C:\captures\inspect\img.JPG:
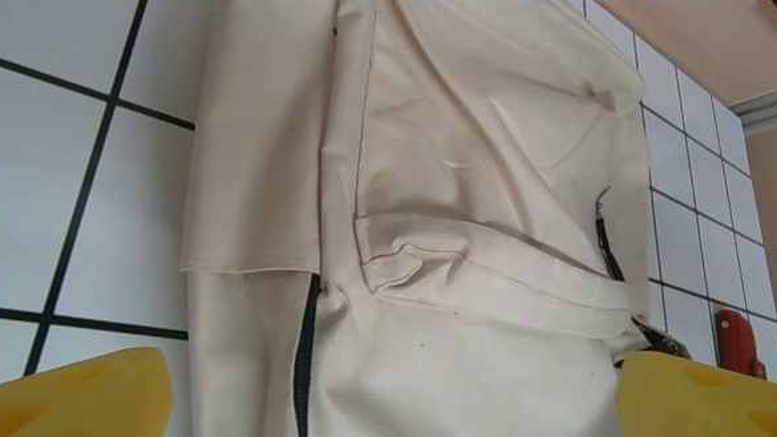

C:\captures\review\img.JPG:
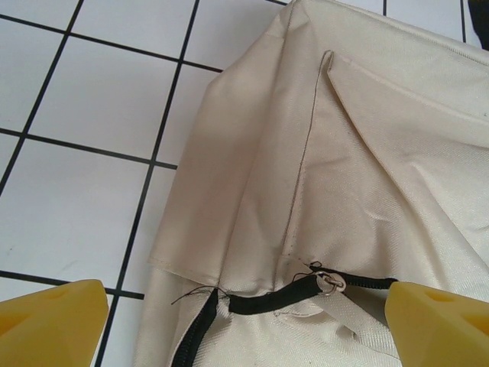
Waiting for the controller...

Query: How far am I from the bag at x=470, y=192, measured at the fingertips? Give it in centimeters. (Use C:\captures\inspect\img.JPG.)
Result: 18.8 centimetres
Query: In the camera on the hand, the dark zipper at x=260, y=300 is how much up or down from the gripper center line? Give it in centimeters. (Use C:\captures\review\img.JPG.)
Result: 5.0 centimetres down
